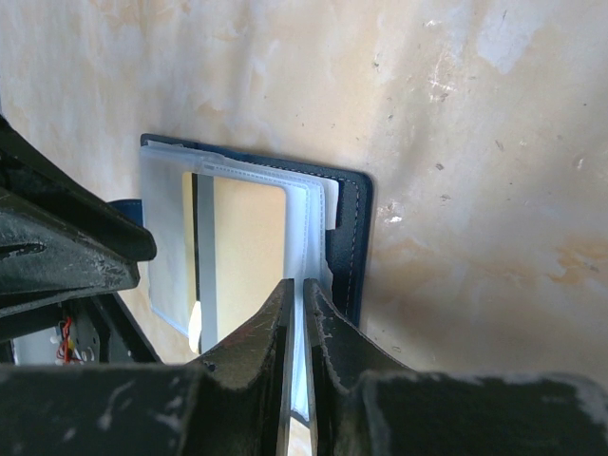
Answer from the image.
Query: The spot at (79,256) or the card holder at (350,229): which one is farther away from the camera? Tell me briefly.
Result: The spot at (79,256) is the farther one.
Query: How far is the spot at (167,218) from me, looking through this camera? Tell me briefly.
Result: 8.6 inches or so.
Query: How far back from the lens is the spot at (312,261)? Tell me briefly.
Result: It's roughly 5.8 inches from the lens.
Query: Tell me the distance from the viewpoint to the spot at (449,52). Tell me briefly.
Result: About 4.1 inches.
